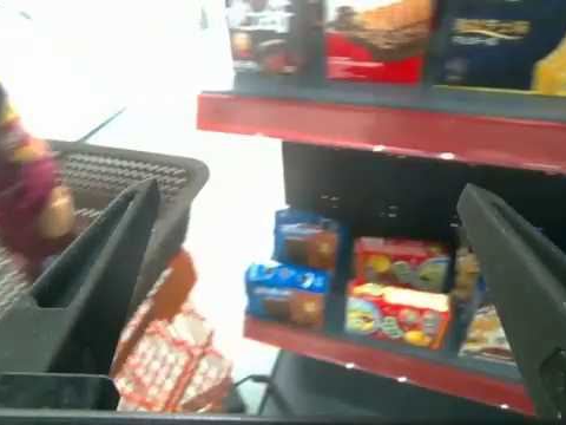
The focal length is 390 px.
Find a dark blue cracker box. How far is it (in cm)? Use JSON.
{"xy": [287, 288], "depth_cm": 59.8}
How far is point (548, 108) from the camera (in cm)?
34.6
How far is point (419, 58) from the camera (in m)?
0.371
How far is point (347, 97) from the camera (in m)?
0.384
